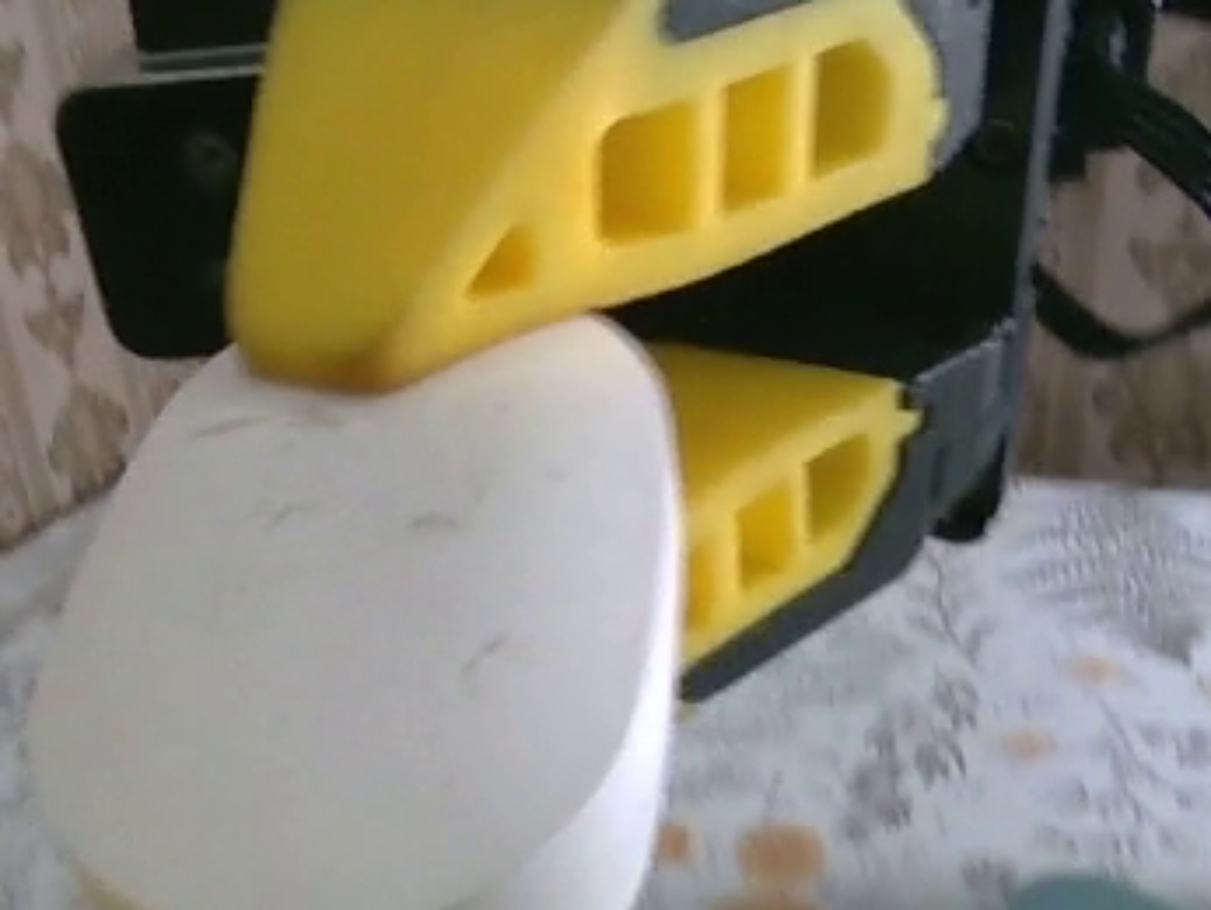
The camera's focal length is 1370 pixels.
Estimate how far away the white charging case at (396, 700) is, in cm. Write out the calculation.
True size: about 3.9 cm
Opposite edges: (31, 728), (673, 679)
Size in the image = sqrt((673 - 31)^2 + (728 - 679)^2) = 644 px
Depth = focal length * true size / size in the image = 1370 * 3.9 / 644 = 8.3 cm
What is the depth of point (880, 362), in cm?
14.3
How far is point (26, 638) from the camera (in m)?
0.632
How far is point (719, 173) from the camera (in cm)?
10.9
